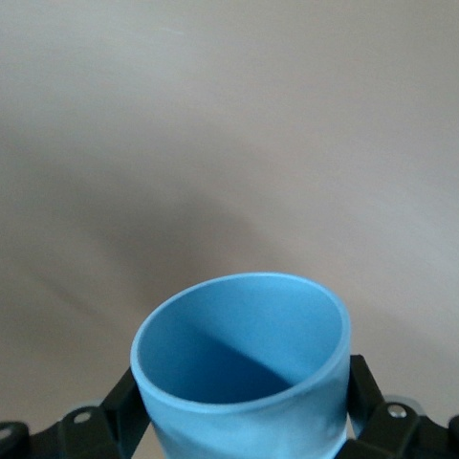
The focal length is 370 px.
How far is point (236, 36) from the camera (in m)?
0.291
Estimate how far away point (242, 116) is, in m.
0.298
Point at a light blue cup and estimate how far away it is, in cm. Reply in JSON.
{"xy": [240, 360], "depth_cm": 17.5}
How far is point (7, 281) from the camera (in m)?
0.331
